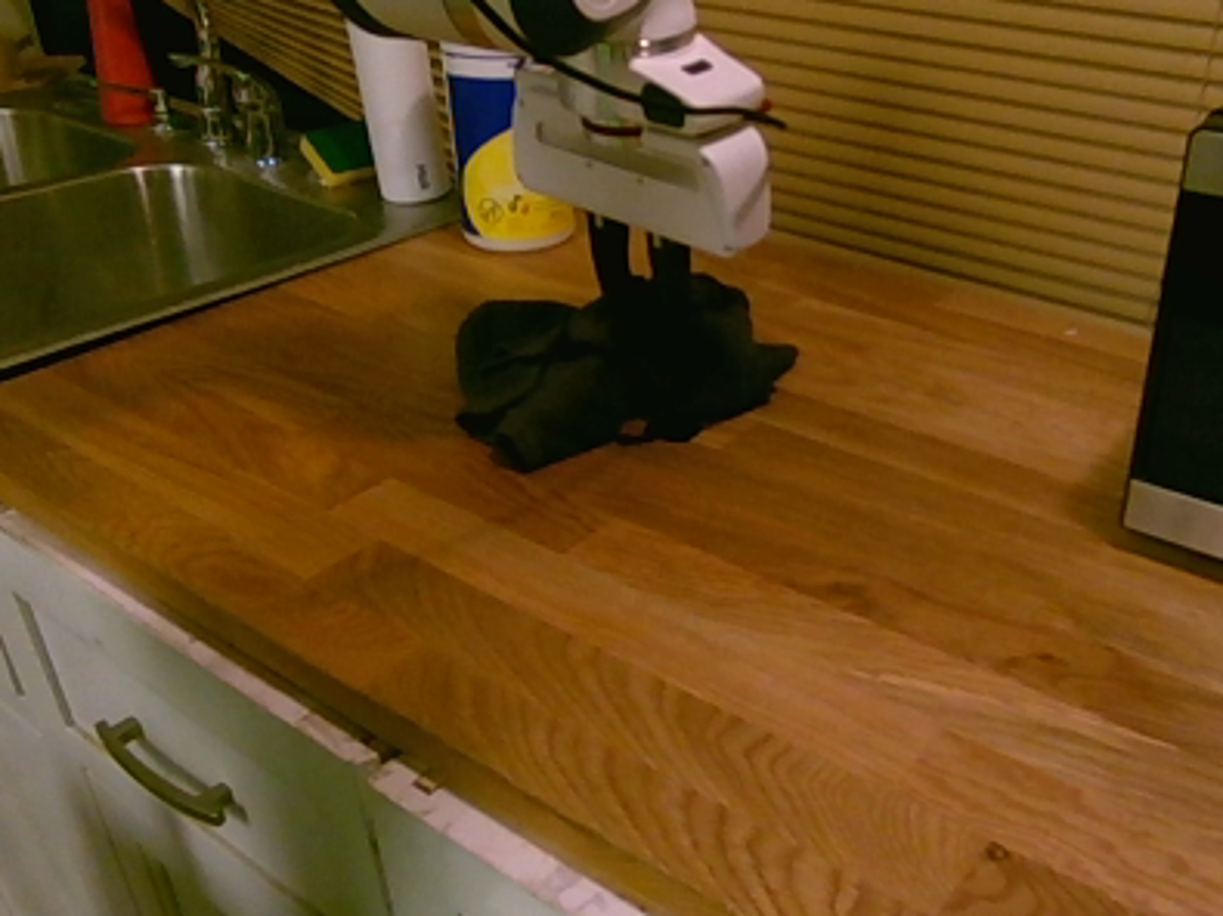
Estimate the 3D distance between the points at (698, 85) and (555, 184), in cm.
15.4
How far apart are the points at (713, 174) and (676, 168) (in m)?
0.040
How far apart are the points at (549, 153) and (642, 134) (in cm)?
9.3
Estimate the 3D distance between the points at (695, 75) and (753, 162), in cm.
5.9
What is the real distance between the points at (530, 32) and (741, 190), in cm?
15.8
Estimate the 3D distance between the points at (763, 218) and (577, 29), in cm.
16.8
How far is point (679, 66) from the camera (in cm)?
71.1
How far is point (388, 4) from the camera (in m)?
0.648
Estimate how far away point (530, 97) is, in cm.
79.3
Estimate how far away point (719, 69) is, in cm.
72.0
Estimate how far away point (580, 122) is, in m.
0.773
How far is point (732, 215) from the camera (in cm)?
72.1
